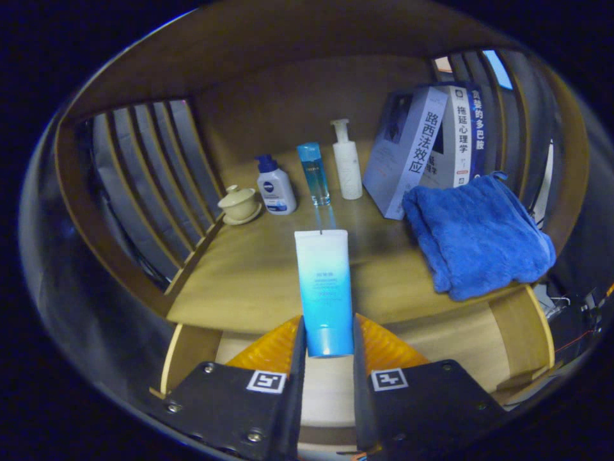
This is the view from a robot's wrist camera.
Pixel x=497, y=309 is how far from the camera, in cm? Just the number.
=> 19.6
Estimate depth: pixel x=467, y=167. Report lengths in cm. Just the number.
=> 23.9
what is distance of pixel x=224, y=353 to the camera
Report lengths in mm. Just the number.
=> 282
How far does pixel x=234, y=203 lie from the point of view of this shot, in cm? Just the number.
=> 38.3
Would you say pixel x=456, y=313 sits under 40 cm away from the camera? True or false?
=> True
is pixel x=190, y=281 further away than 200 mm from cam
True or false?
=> True
